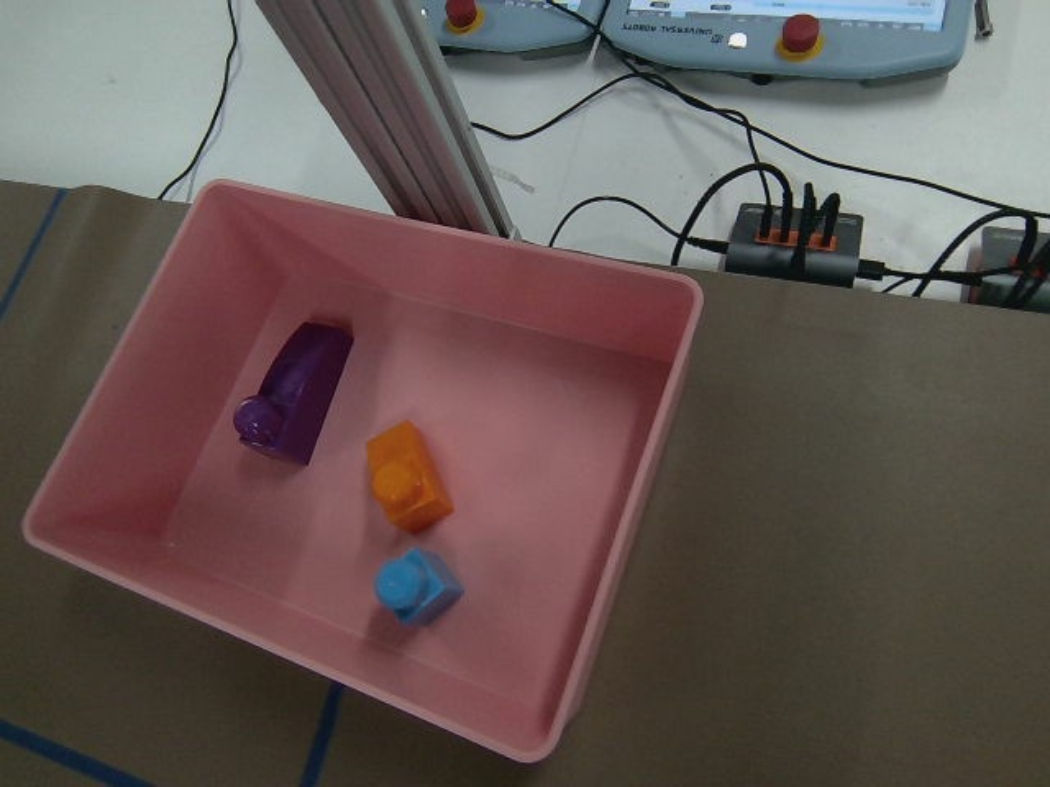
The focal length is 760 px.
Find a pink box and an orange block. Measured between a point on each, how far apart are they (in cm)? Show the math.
Pink box: at (534, 359), depth ≈ 49.7 cm
Orange block: at (410, 492), depth ≈ 42.5 cm
Difference in the image plane ≈ 10.4 cm
Depth difference = 49.7 - 42.5 = 7.2 cm
Straight-line distance = √(difference in the image plane² + depth difference²) = √(10.4² + 7.2²) = 12.6 cm
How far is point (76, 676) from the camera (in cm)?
49.5
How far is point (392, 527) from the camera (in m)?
0.479
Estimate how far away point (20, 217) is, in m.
0.661
